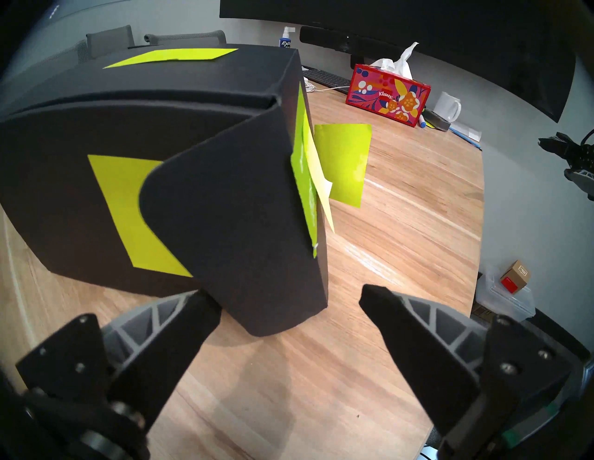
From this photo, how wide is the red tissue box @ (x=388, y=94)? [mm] approx. 118 mm
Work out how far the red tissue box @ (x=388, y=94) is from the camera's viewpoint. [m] approx. 0.611 m
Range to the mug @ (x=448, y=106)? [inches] approx. 29.1 in
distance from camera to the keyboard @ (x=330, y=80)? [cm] approx. 87.3 cm
